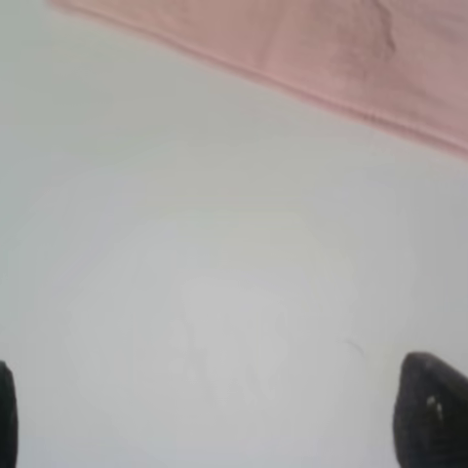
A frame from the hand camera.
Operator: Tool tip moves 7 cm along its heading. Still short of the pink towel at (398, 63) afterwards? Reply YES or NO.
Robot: YES
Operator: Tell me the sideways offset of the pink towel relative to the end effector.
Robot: Looks like 9.1 cm to the right.
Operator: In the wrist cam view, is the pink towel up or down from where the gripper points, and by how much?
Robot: Approximately 4.4 cm up.
